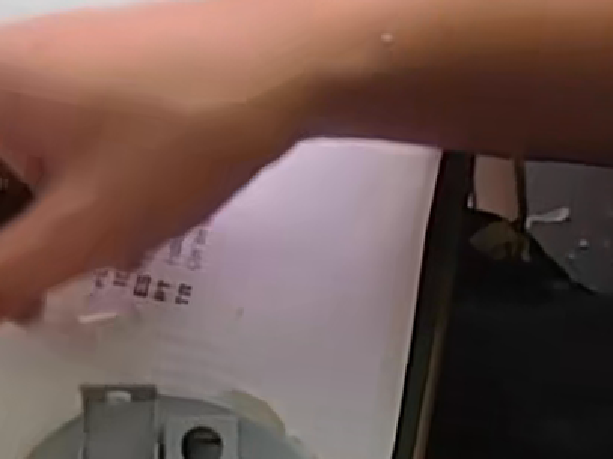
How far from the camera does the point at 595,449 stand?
424 mm

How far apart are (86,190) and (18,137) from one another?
2.3cm

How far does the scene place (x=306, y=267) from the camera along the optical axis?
351mm

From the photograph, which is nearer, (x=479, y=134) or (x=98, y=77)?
(x=98, y=77)

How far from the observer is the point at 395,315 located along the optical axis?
1.139 ft

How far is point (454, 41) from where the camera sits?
0.960 ft

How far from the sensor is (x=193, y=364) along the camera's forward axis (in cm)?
34.1

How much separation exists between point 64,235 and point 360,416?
0.119 meters

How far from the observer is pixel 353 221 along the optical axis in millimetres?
353

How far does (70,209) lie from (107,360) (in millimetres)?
85

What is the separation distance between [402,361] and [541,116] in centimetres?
8.6

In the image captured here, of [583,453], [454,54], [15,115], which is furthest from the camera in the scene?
[583,453]

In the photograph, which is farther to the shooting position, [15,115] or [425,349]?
[425,349]

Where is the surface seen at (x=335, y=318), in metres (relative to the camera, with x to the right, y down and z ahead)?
(0.009, 0.028, 0.348)

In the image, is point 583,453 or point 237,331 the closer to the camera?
point 237,331

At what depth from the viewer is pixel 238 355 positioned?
34.4 centimetres

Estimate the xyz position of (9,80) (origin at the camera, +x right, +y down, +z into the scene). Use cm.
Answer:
(-7.3, -3.7, 26.3)

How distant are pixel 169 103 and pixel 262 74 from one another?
2.4 centimetres

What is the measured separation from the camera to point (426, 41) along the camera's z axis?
0.941ft

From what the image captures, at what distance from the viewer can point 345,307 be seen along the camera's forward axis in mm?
349

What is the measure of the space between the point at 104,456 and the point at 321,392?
7.1cm

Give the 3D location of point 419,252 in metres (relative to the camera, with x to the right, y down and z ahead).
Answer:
(0.036, 0.007, 0.351)

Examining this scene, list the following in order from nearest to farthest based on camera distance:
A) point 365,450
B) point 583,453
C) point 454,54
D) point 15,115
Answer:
point 15,115, point 454,54, point 365,450, point 583,453
